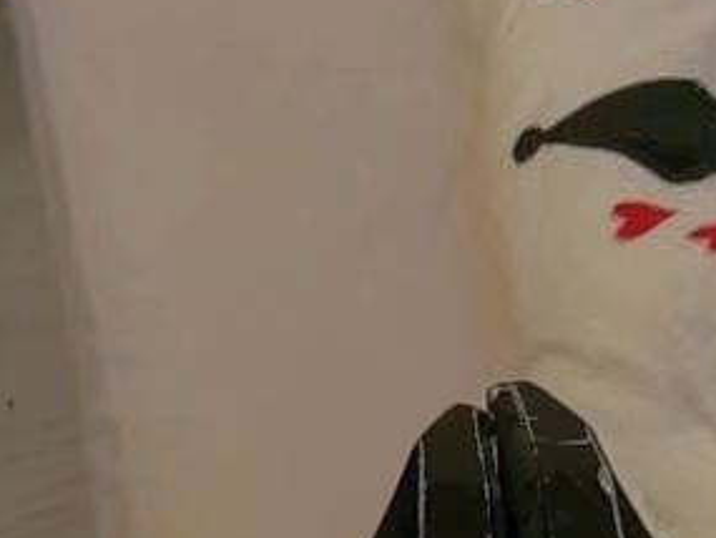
### what depth is the spot at pixel x=433, y=121 at
A rough figure will do.
23 in

### If I'm looking through this camera, how far away is the spot at pixel x=247, y=335? A rough figure will do.
20 in

### Checking: how far is the spot at pixel x=247, y=335 from the spot at pixel x=121, y=277? A rough figure will do.
4 in

### Is the spot at pixel x=395, y=340 located more distant from the camera compared to the spot at pixel x=116, y=152?
no

### Report the depth value at the spot at pixel x=121, y=277. A rough figure will do.
22 in

### For this image, determine the depth of the spot at pixel x=526, y=36. A rough figure will do.
20 in

### camera to the spot at pixel x=345, y=270 distance pls
A rough figure will do.
20 in

